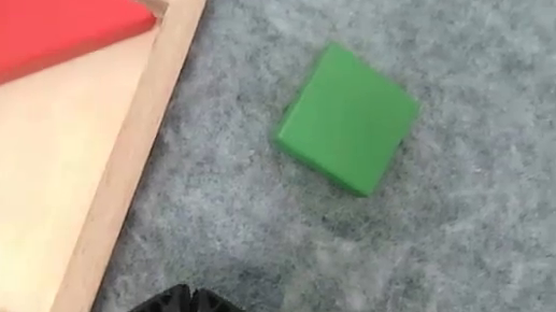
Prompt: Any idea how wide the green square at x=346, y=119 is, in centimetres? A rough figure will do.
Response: 4 centimetres.

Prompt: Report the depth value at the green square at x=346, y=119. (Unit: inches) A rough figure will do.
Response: 6 inches.

